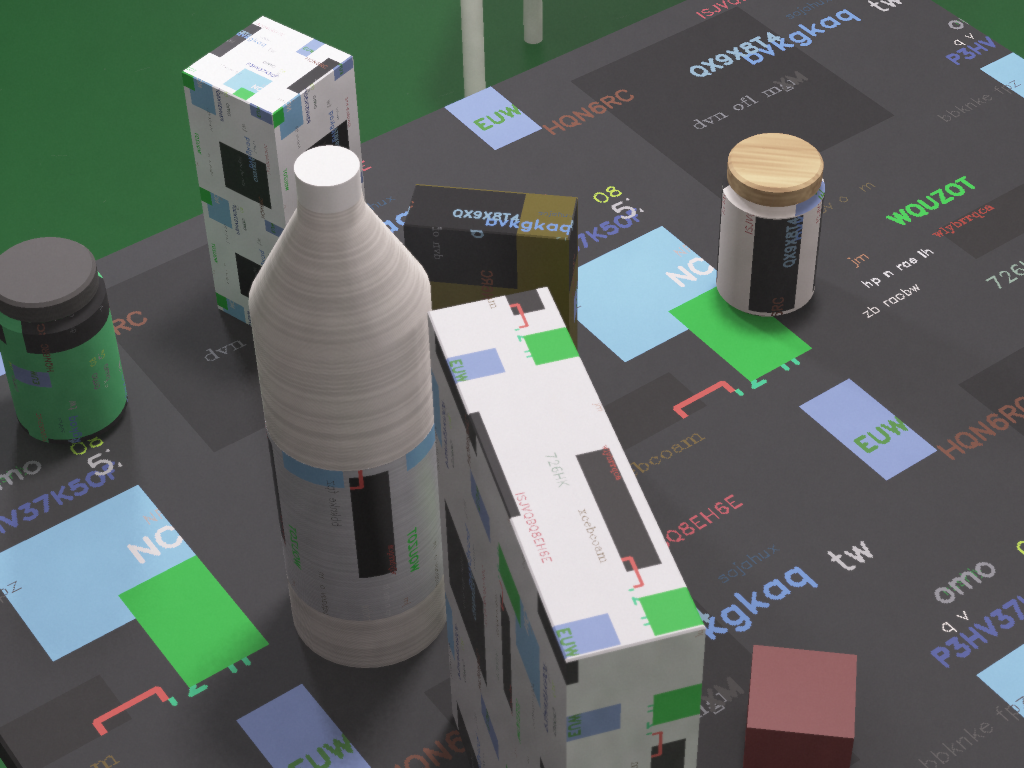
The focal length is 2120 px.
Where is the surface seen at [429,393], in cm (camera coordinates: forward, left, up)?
(104.8, 4.1, -0.5)

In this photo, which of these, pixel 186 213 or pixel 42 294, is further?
pixel 186 213

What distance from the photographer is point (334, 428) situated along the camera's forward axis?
1024 millimetres

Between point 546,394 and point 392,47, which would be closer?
point 546,394

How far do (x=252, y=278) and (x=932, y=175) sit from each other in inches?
18.71

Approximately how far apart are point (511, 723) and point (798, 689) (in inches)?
7.61

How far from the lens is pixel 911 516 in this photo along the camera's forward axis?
122.4 centimetres

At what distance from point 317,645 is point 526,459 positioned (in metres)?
0.33

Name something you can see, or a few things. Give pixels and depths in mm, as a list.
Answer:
- box [552, 557]: 823 mm
- jar [59, 342]: 1216 mm

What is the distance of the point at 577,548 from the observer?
82.6 cm

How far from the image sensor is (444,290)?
119.2 centimetres

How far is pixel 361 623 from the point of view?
44.31 inches

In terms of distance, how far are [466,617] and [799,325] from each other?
421mm

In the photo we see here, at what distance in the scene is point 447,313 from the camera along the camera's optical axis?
92.6 centimetres

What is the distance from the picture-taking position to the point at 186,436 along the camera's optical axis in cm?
128.2

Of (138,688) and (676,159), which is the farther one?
(676,159)

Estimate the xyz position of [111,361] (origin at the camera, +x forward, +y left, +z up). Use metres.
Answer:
(1.257, 0.238, 0.013)

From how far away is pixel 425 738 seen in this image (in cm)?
111.7
